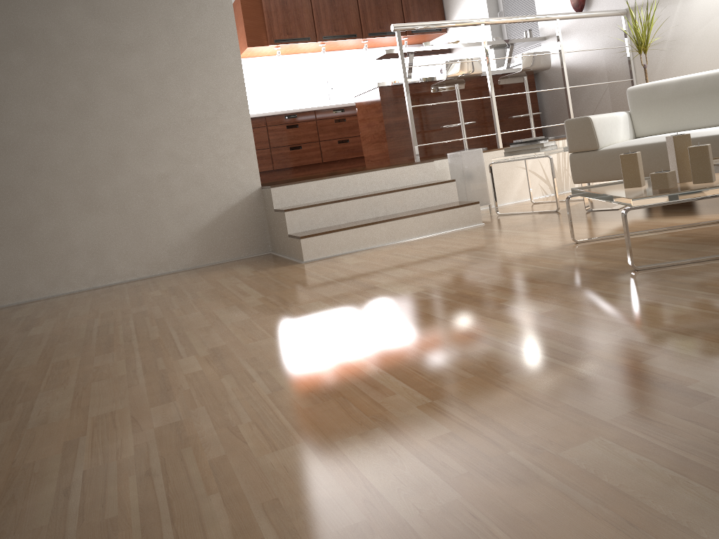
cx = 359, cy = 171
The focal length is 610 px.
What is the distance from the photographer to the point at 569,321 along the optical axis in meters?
1.68

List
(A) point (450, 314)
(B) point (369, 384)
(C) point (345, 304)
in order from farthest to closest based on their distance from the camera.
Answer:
(C) point (345, 304), (A) point (450, 314), (B) point (369, 384)

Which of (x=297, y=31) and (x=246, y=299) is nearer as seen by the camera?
(x=246, y=299)

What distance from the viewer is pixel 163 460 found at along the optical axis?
1.20 meters

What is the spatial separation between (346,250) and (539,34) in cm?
428

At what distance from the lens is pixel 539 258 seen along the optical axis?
8.48 feet

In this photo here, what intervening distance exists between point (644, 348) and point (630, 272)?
0.77m

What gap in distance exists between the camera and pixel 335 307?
226 centimetres

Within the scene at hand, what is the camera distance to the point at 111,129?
3.82m

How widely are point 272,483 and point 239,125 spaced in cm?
325

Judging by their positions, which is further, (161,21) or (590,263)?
(161,21)

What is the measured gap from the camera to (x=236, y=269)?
3611 mm

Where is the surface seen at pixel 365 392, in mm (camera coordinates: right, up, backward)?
(14, -501, -1391)

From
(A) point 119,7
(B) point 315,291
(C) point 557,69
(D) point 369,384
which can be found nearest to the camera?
(D) point 369,384

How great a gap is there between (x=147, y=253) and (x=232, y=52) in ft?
4.68

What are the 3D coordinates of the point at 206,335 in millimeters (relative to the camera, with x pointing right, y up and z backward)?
(-535, -574, -2144)

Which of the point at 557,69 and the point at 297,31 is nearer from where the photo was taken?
the point at 557,69

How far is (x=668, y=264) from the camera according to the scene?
2.11 m

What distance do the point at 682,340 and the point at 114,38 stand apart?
3.55 meters

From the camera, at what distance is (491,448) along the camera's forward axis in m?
1.05

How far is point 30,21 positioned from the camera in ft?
12.1

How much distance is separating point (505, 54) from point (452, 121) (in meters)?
1.69

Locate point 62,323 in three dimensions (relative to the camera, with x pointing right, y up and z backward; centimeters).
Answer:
(-135, -69, -279)
